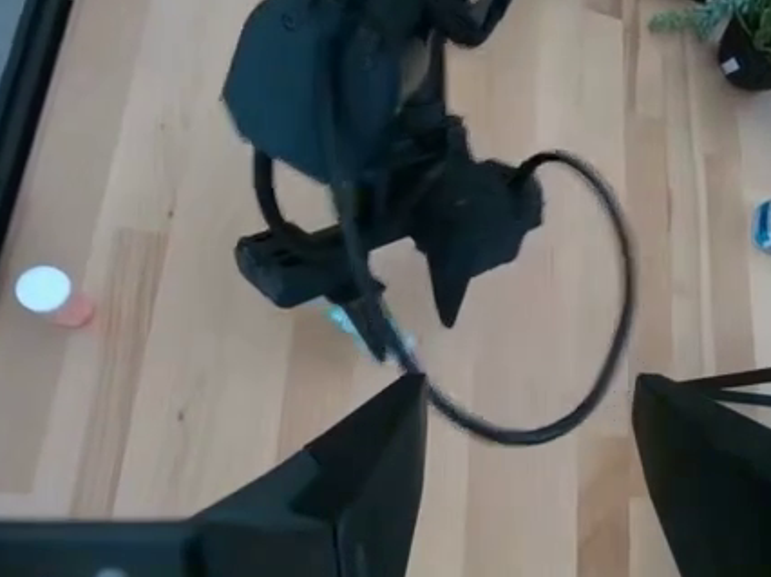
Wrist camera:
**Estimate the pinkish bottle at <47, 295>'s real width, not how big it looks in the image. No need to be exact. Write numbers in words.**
twenty-six millimetres

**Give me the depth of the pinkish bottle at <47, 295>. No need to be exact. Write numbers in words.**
three hundred thirty-two millimetres

